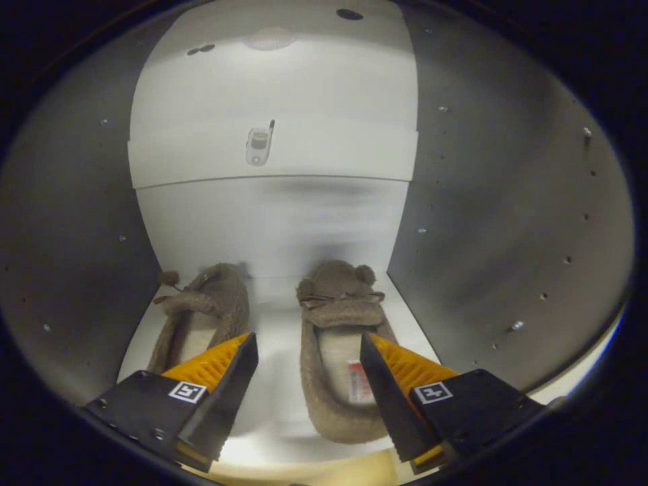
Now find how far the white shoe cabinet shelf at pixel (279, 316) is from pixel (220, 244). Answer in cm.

about 12.8 centimetres

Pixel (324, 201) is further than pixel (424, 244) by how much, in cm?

about 3.5 centimetres

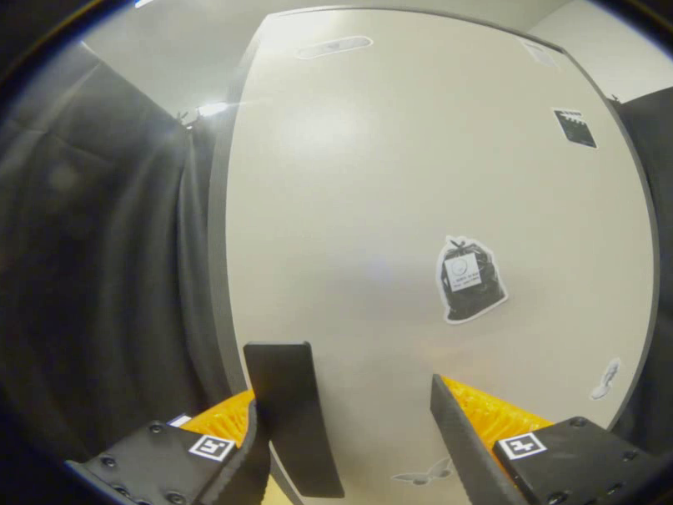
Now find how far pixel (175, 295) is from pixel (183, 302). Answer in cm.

about 3.8 centimetres

